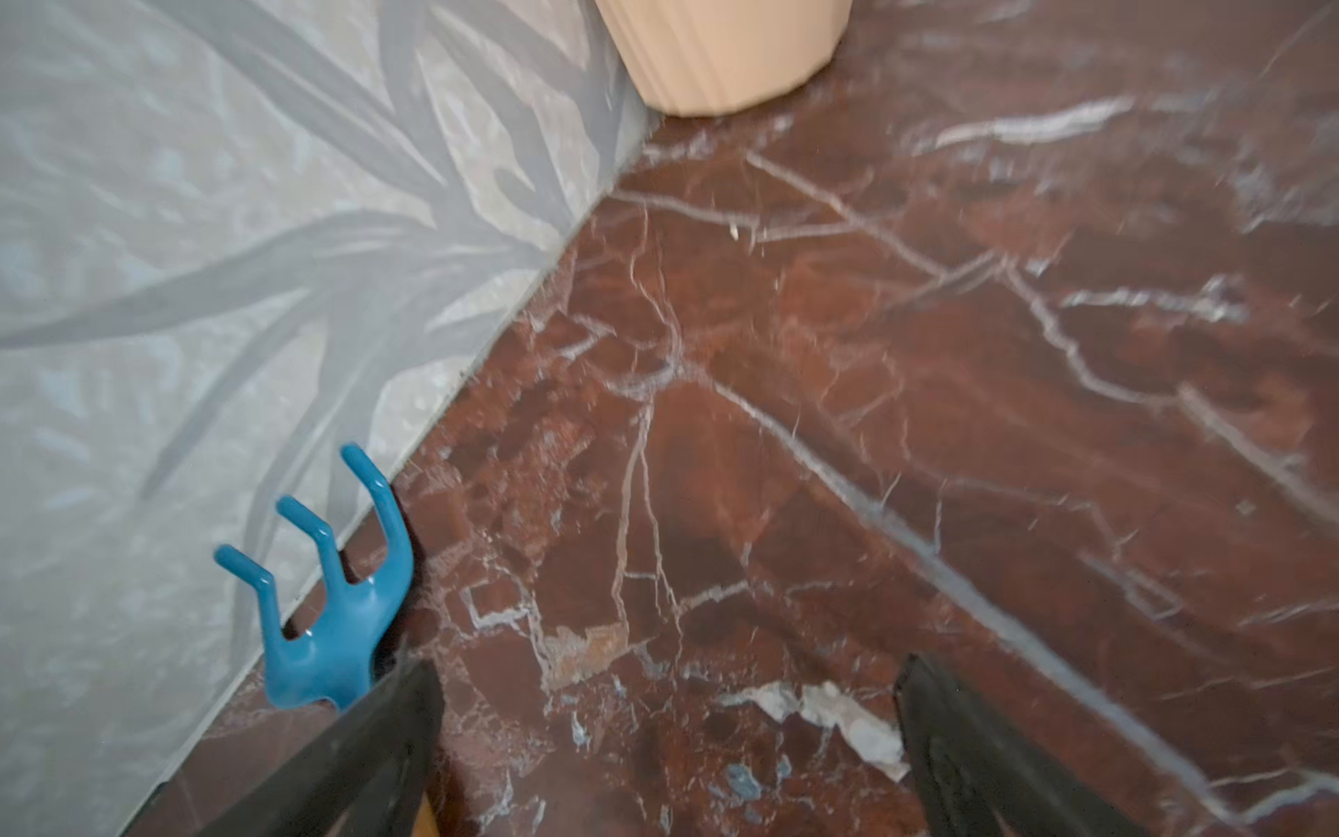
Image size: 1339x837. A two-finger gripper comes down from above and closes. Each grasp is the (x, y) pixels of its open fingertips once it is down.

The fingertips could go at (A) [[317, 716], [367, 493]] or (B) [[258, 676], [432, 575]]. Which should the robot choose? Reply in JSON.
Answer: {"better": "B", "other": "finger_hits_object"}

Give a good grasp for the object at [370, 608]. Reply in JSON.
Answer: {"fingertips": [[256, 667], [428, 521]]}

